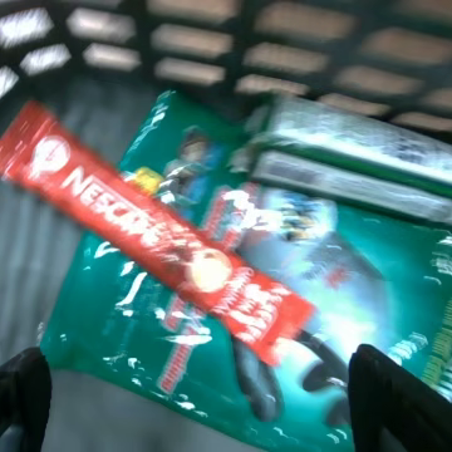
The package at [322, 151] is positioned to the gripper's right.
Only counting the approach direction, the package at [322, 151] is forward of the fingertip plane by 9.0 centimeters.
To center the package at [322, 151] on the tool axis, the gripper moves 4.9 centimeters right and 2.7 centimeters up.
